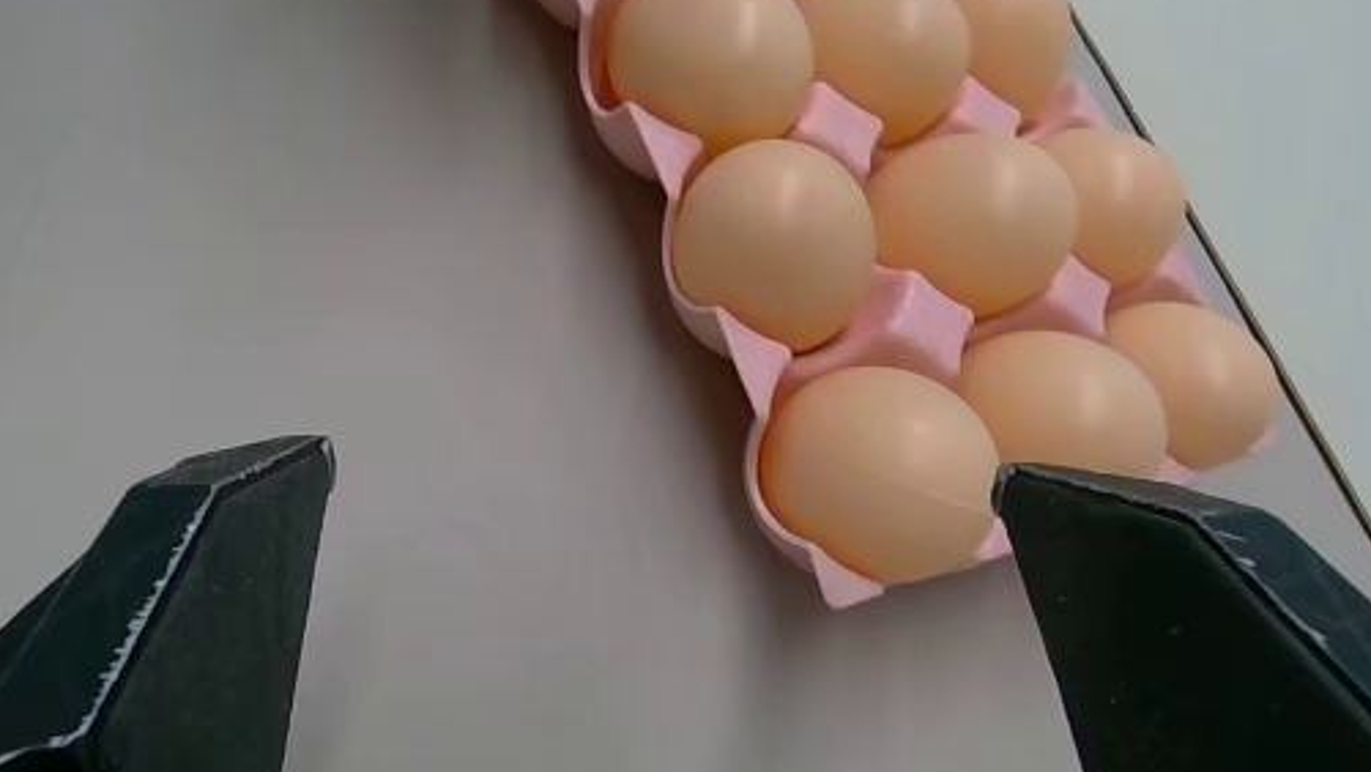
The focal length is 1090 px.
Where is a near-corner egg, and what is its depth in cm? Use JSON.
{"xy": [1060, 398], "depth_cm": 19.9}
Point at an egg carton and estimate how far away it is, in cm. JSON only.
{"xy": [909, 324], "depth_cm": 20.9}
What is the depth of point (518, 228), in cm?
22.6
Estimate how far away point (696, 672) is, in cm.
19.2
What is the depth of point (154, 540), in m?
0.070
